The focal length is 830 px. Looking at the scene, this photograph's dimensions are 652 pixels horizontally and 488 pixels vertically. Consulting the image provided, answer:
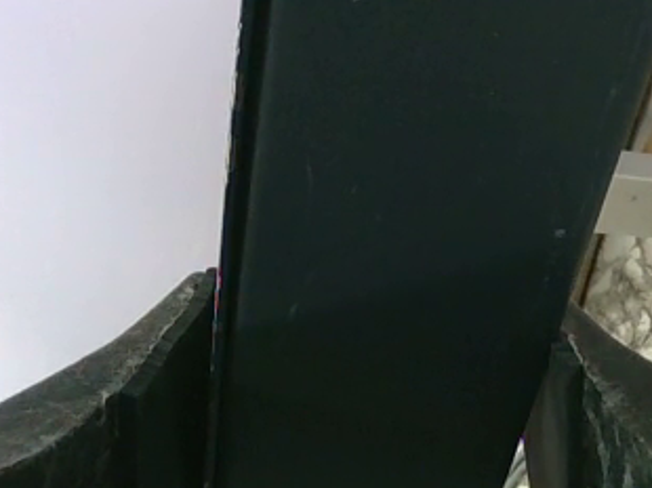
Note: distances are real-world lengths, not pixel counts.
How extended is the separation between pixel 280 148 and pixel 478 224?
0.024m

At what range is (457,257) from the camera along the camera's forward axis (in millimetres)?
96

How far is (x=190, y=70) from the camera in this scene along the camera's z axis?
0.973 metres

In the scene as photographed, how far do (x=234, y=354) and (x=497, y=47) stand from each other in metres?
0.049

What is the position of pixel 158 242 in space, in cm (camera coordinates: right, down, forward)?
(-18.7, -0.3, 96.2)

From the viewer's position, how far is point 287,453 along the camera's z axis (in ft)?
0.372

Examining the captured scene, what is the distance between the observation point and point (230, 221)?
3.68 inches

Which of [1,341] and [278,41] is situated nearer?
[278,41]

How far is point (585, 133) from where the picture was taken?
0.087 meters

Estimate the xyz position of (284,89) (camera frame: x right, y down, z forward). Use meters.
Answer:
(-0.004, -0.016, 0.083)

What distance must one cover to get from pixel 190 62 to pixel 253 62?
92.6cm

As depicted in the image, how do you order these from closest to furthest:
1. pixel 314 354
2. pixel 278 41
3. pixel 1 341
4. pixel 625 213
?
pixel 278 41 < pixel 314 354 < pixel 625 213 < pixel 1 341

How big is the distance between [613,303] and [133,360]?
25.04 inches

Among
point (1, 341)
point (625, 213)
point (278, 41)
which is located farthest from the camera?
point (1, 341)

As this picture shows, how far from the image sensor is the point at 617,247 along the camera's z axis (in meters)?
0.689

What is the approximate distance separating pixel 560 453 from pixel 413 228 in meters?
0.042

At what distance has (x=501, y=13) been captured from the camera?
0.079 metres

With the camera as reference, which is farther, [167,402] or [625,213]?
[625,213]

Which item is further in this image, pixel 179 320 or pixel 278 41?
pixel 179 320

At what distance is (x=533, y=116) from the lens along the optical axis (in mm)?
86

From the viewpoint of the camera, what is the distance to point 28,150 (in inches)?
37.42

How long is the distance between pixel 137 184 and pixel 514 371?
0.892 m

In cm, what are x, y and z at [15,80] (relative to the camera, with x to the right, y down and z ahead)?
(-34.5, -18.4, 95.0)
